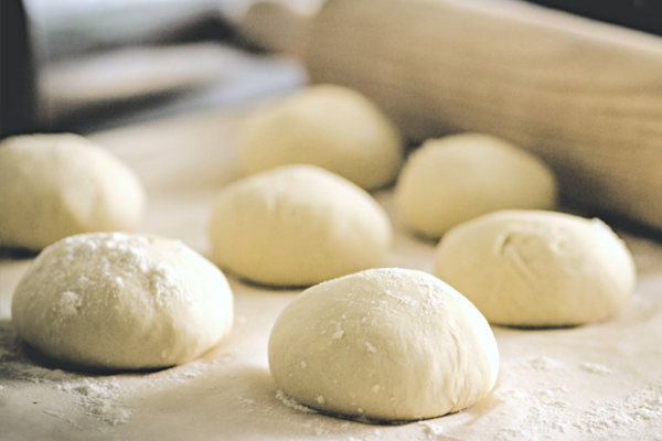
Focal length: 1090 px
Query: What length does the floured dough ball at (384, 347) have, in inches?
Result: 2.9 in.
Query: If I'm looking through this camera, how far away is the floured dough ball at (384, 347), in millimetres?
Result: 348 mm.
